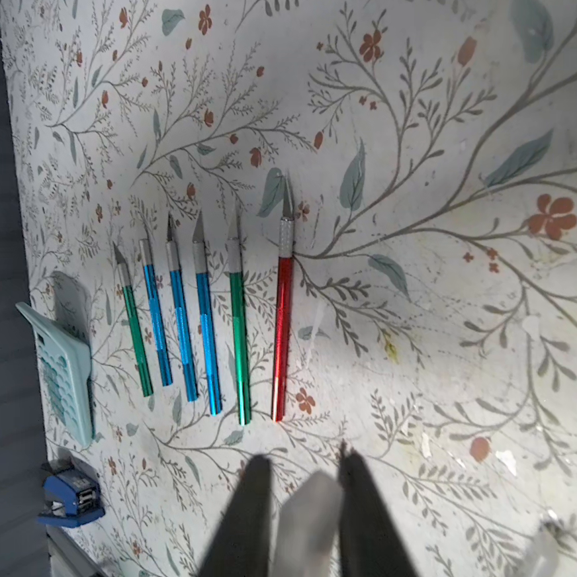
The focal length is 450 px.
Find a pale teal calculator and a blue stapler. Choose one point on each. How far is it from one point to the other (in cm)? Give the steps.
Pale teal calculator: at (63, 365), depth ≈ 47.6 cm
Blue stapler: at (72, 498), depth ≈ 48.7 cm
Gap in the image plane ≈ 13.9 cm
Depth gap = 48.7 − 47.6 = 1.1 cm
Distance = √(gap in the image plane² + depth gap²) = √(13.9² + 1.1²) = 13.9 cm
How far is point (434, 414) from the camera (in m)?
0.198
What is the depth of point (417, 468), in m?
0.206
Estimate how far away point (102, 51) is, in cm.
41.5
